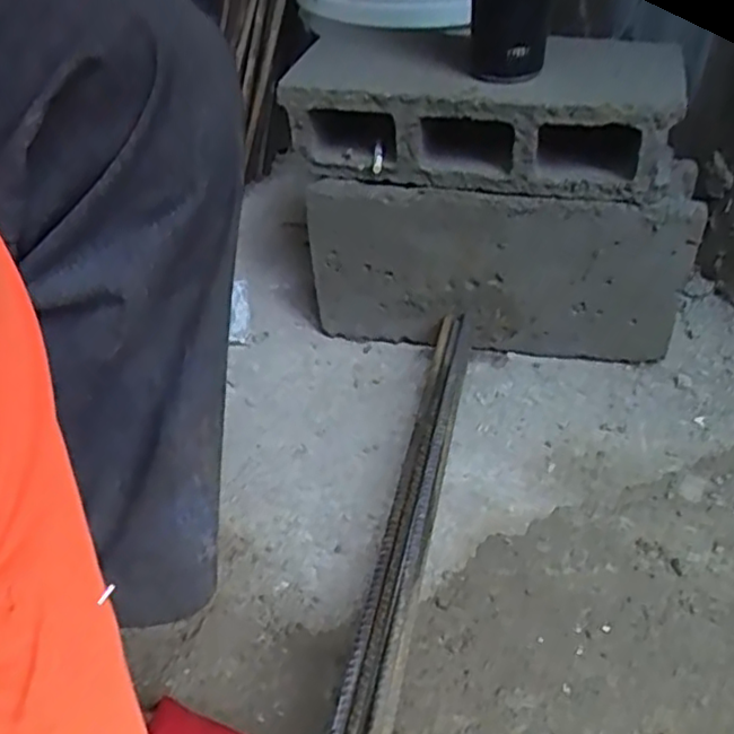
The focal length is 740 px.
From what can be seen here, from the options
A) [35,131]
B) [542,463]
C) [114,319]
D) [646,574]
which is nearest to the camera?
[35,131]

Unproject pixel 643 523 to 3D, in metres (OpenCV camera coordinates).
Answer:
(0.257, 0.145, 0.691)

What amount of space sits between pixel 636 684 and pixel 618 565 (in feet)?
0.355

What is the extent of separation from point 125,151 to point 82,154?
0.015 meters

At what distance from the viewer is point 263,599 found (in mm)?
646

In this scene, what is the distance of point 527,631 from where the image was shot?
61.9 cm

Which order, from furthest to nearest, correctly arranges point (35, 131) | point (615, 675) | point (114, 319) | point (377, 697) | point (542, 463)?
point (542, 463), point (615, 675), point (377, 697), point (114, 319), point (35, 131)

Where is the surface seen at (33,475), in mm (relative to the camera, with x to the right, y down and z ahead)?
(-111, 36, 247)

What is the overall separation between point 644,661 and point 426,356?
411mm

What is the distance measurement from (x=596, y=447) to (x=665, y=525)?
109mm

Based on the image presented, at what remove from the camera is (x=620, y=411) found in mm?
804

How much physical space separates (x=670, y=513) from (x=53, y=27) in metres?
0.643

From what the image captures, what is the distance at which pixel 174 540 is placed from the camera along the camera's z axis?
390 mm

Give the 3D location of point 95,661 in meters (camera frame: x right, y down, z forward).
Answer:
(-0.095, 0.103, 0.261)

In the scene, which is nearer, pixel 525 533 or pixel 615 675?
pixel 615 675

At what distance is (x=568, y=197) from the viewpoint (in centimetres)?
76.8

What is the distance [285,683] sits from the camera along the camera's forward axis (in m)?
0.591

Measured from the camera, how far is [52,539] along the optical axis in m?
0.253

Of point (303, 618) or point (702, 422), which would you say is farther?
point (702, 422)

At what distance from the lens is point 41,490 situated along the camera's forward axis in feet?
0.821

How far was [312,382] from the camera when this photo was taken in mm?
869

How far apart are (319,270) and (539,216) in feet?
0.843

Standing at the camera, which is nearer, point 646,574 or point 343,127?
point 646,574
